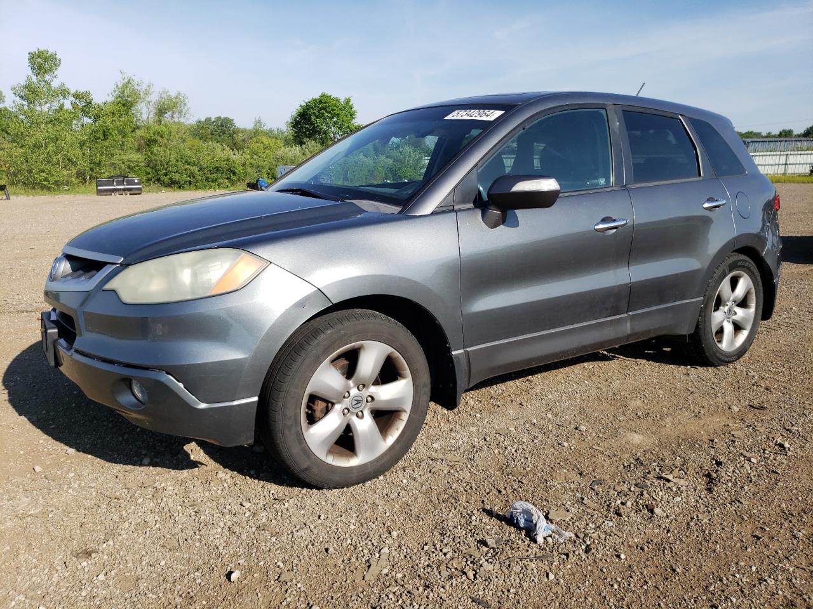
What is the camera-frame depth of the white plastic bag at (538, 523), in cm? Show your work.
Opposite edges: (512, 504), (564, 541)
Real size across the view ≈ 25.6 cm
Apparent size = √((564 - 512)² + (541 - 504)²) = 64 px
Focal length ≈ 650 px
Depth = focal length · real size / apparent size = 650 · 25.6 / 64 = 260.0 cm
